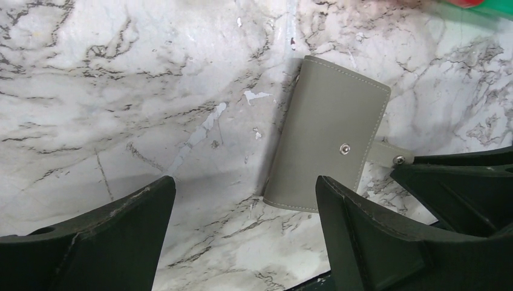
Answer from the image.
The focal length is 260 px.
If I wanted my jaws lined up with the small metal snap stud at (344, 148), how far would I slide sideways? Tell me briefly.
Answer: 6.9 centimetres right.
Along the line the hand is pointing, how far ahead of the fingertips does the small metal snap stud at (344, 148) lie? Tell me briefly.
Answer: 4.0 centimetres ahead.
